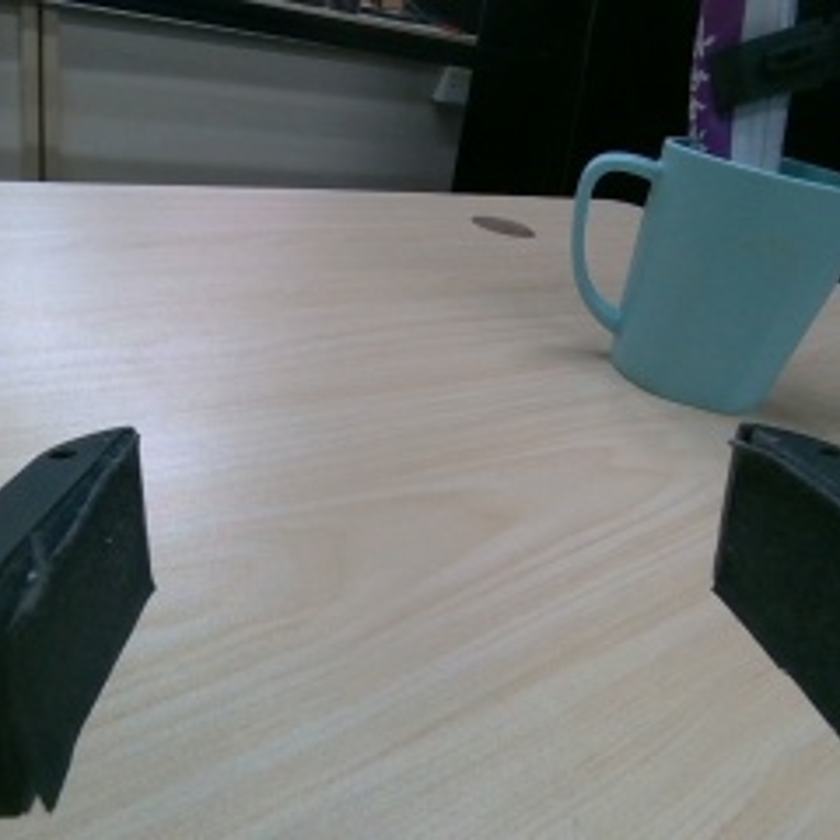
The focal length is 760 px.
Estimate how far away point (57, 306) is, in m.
0.31
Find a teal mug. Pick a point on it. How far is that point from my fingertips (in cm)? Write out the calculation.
Where the fingertips would meet: pixel (425, 470), depth ≈ 11.4 cm
Teal mug: pixel (750, 232), depth ≈ 29.2 cm
Forward = object depth - fingertip depth = 29.2 - 11.4 = 17.8 cm
Right of the fingertips ≈ 14.1 cm
Down from the fingertips ≈ -8.0 cm
Total distance = √(forward² + right² + down²) = √(17.8² + 14.1² + (-8.0)²) = 24.1 cm
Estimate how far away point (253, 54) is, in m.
1.47
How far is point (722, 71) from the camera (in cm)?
30.5
